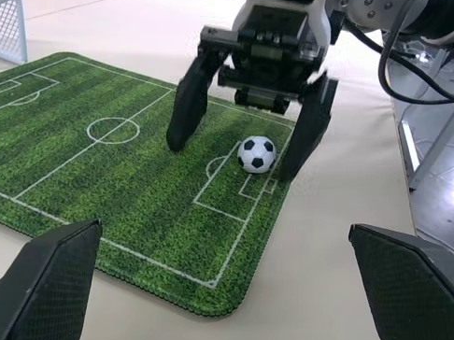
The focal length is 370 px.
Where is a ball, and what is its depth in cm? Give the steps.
Pixel: (257, 153)
Edges: (237, 155), (276, 155)
Apparent size = 276 - 237 = 39 px
True size ~ 2.4 cm
Distance from the camera = focal length * true size / apparent size = 370 * 2.4 / 39 = 22.8 cm
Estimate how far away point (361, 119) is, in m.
0.343
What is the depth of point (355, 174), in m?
0.262
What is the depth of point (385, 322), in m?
0.085
